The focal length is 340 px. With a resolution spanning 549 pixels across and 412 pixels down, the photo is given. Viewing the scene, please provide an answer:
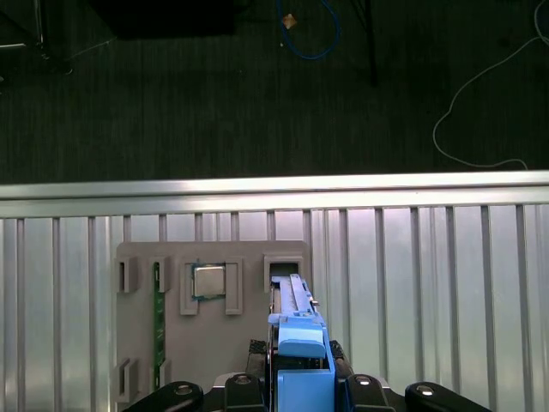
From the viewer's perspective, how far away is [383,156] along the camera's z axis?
3.931ft

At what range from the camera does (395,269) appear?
37.2 cm

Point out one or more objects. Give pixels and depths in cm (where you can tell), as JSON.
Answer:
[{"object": "memory stick", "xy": [156, 318], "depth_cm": 34.0}, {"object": "fixture", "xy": [215, 344], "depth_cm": 36.0}, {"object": "disk", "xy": [296, 330]}, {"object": "processor chip", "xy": [208, 280], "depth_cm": 35.3}]

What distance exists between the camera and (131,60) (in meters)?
1.197

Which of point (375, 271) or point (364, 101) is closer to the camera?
point (375, 271)

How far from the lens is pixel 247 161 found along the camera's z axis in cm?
118.7

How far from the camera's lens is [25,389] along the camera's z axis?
1.191 feet

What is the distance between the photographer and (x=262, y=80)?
1.201 metres

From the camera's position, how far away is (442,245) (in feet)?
1.224

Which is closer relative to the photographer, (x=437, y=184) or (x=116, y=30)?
(x=437, y=184)

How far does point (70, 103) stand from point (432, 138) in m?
1.295

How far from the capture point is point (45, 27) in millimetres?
1188

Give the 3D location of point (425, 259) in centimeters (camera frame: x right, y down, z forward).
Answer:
(16.7, 5.5, 37.2)

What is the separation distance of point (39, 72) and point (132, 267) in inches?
48.21

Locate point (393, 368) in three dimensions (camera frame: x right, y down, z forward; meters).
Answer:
(0.130, 0.173, 0.368)

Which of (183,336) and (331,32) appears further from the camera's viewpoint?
(331,32)

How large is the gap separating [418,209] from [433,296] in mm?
98

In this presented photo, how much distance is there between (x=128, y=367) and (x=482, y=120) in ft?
4.409
